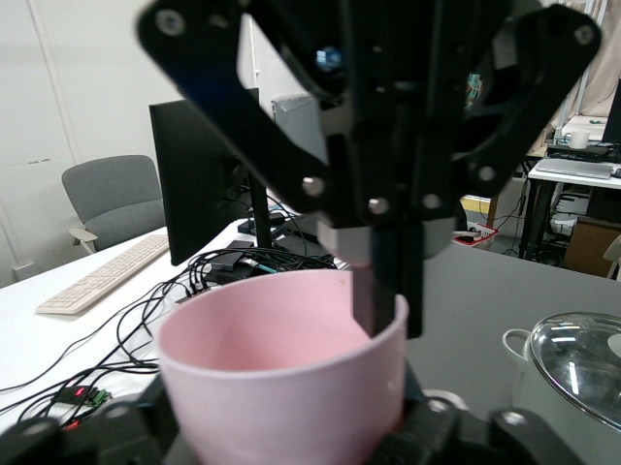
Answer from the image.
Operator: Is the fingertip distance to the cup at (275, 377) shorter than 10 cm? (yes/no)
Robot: Yes.
